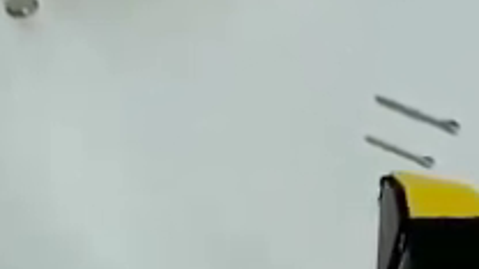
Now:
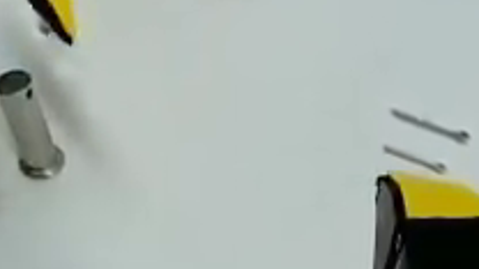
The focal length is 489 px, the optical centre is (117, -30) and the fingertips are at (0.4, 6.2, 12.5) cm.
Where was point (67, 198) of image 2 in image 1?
[59, 182]
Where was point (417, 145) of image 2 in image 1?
[403, 136]
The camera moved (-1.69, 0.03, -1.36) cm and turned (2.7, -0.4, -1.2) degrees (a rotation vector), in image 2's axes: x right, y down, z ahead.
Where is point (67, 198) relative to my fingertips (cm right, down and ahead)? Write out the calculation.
Same point in image 1: (59, 182)
Lens distortion: too large to triangulate
Depth by eye ~ 23.8 cm
Right of the camera ~ -2.6 cm
Down from the camera ~ 12.1 cm
From the fingertips = (right, down, depth) - fingertips = (-2.6, 12.1, 23.8) - (0.4, 6.2, 12.5) = (-3.0, 5.9, 11.3) cm
Would closing now pinch that exact spot? no
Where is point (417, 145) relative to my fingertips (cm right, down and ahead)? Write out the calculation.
Same point in image 1: (403, 136)
Lens distortion: too large to triangulate
Depth by eye ~ 22.5 cm
Right of the camera ~ 17.0 cm
Down from the camera ~ 9.9 cm
From the fingertips = (right, down, depth) - fingertips = (17.0, 9.9, 22.5) - (0.4, 6.2, 12.5) = (16.6, 3.7, 10.0) cm
Would closing now pinch that exact spot? no
